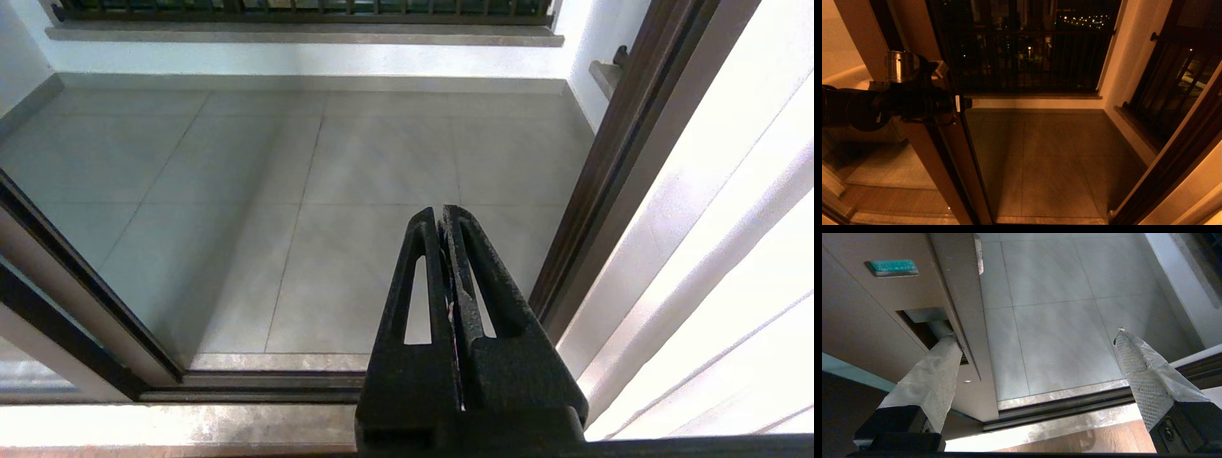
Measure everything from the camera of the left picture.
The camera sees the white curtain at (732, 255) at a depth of 38.7 cm.
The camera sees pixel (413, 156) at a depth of 164.2 cm.
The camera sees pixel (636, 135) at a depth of 48.5 cm.
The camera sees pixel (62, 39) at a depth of 176.7 cm.
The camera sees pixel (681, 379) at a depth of 48.2 cm.
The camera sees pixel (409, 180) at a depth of 154.9 cm.
